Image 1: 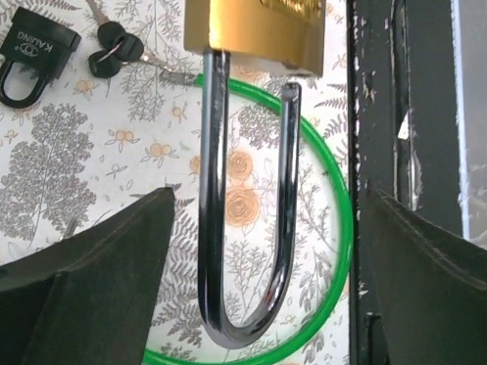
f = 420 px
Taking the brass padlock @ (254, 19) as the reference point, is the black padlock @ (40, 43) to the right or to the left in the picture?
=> Left.
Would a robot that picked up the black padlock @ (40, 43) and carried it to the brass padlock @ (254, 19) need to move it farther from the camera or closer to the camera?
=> Closer.
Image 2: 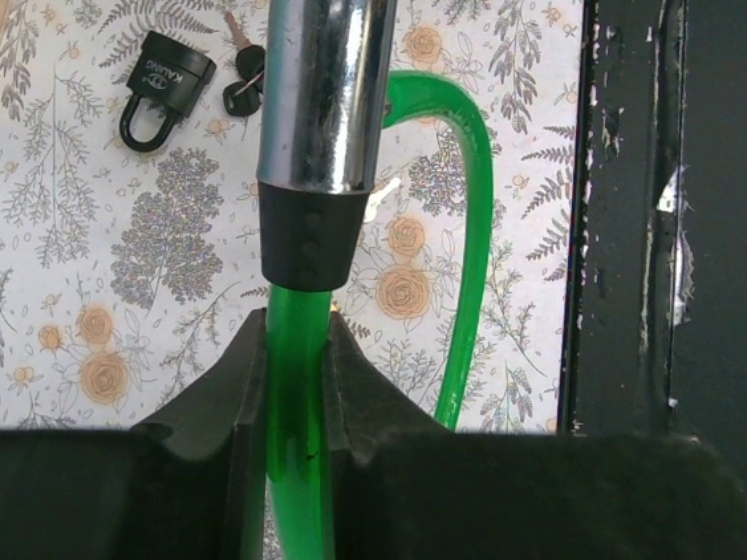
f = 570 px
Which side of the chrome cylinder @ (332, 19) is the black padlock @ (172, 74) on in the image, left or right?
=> Left.
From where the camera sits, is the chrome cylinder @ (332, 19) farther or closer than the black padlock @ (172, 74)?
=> Closer.
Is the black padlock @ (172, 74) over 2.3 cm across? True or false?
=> True.
